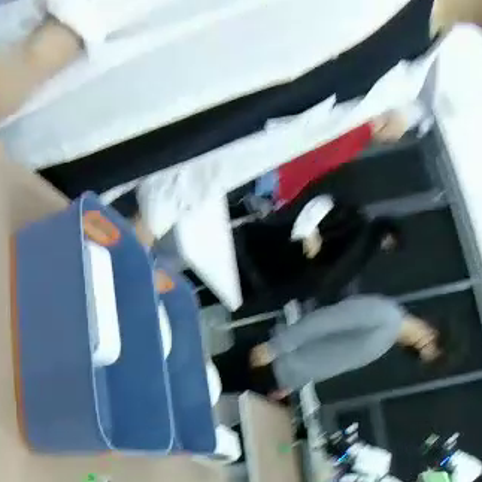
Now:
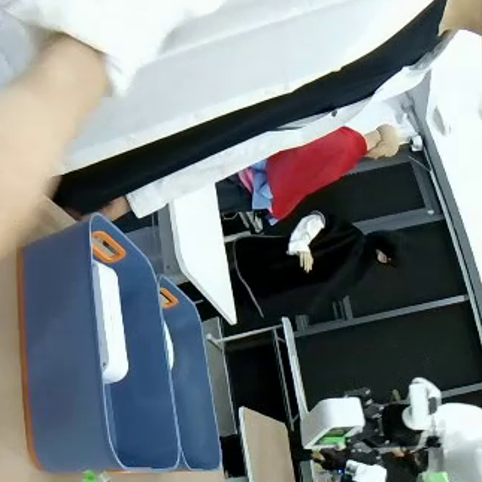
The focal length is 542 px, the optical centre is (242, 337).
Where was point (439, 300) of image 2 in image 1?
[443, 285]
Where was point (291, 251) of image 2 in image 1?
[294, 237]
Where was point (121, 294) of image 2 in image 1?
[115, 277]
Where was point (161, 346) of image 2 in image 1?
[156, 329]
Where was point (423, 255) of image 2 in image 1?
[428, 239]
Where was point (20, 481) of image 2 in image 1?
[9, 465]
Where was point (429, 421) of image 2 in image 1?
moved
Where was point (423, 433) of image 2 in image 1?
moved
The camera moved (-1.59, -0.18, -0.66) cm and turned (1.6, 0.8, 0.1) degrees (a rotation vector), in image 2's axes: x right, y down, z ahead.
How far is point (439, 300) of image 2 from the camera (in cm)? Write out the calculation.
In image 1: (443, 285)
Lens distortion: too large to triangulate
Estimated depth ≈ 379.4 cm
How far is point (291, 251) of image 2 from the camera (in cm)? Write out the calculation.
In image 1: (294, 237)
Lens distortion: small
Corrected for the turn = (294, 237) rotated by (-1.6, -0.8, -0.1) degrees = (286, 253)
Parallax in x = 286 − 291 = -5 px, too small to triangulate
Estimated depth ≈ 283.4 cm
